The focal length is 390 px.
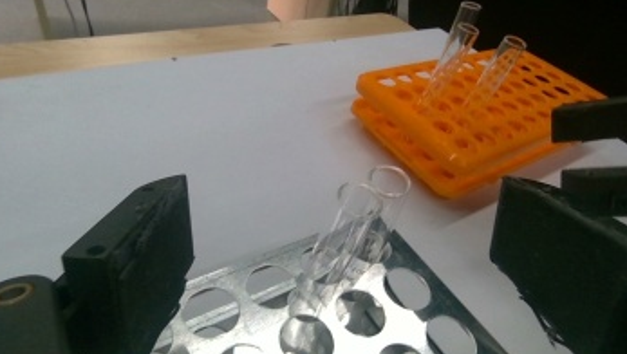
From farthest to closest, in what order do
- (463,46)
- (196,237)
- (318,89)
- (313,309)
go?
(318,89) > (463,46) > (196,237) > (313,309)

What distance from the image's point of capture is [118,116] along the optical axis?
302 mm

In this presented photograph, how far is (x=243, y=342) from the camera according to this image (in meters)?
0.12

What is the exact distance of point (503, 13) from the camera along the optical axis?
1.15 m

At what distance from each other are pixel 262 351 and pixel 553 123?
0.729 feet

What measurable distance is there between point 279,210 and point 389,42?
0.34 m

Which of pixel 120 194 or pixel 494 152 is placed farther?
pixel 494 152

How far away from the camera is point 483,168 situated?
0.938 feet

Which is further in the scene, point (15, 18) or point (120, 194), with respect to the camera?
point (15, 18)

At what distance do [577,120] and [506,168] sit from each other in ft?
0.28

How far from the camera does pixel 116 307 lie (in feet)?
0.22

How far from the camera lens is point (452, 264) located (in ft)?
0.86

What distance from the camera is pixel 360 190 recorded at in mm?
126

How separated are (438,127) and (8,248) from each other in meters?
0.29

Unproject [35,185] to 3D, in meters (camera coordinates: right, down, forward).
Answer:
(-0.175, 0.005, 0.238)

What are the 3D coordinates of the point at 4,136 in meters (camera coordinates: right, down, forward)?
(-0.214, -0.028, 0.263)

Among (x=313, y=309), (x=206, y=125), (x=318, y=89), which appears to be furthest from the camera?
(x=318, y=89)

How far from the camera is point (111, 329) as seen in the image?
68 millimetres

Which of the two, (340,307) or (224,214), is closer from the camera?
(340,307)

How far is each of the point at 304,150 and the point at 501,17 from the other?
3.598ft

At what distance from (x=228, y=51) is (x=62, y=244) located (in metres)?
0.27

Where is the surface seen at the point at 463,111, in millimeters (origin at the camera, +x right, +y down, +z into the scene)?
(119, -52, 318)

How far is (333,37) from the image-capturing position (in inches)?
21.30
